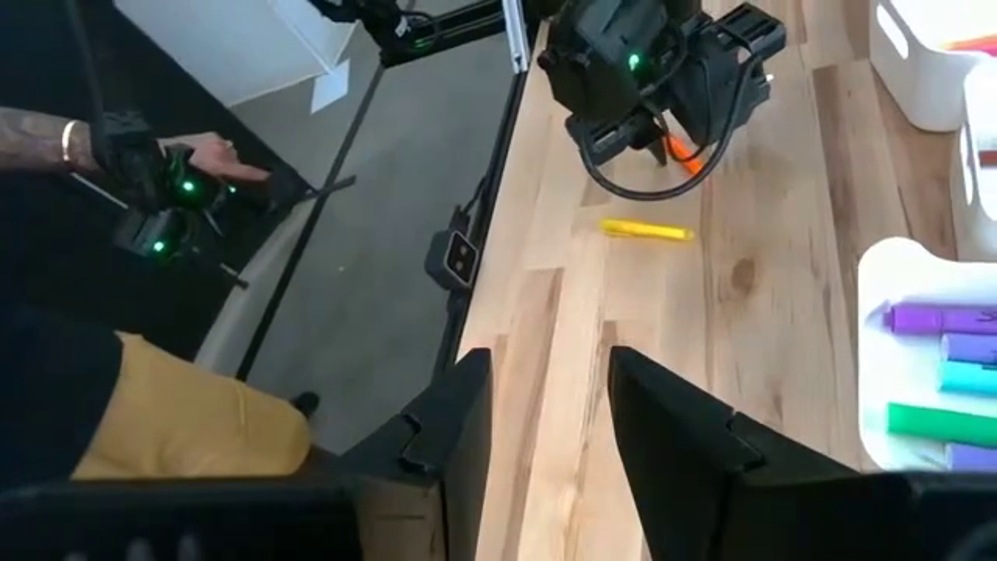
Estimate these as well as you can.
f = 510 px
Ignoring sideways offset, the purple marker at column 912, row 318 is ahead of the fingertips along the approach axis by 0.191 m.
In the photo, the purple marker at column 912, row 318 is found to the right of the gripper.
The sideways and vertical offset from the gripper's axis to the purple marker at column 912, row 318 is 0.243 m right and 0.078 m down.
